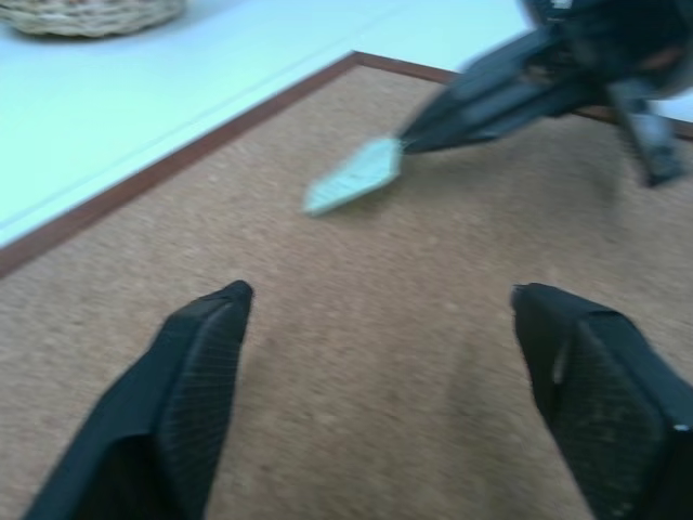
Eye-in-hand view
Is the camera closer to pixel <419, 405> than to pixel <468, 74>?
Yes
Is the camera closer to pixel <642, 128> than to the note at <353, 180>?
Yes
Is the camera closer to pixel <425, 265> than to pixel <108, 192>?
Yes
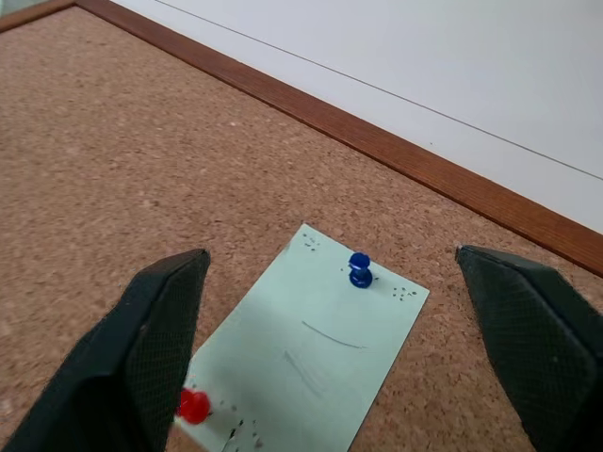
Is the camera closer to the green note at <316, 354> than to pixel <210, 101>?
Yes
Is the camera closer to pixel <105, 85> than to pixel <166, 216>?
No
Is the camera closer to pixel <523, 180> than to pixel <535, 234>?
No
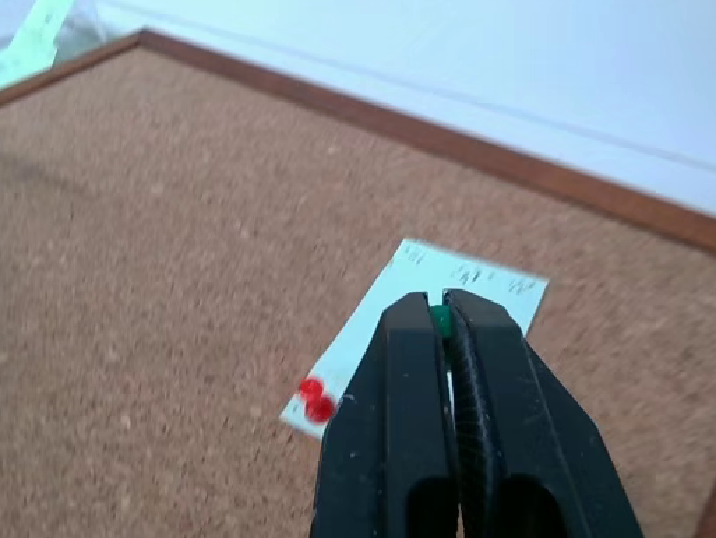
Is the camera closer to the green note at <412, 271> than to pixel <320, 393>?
No
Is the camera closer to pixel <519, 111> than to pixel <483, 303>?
No
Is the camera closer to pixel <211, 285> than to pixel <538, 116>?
Yes
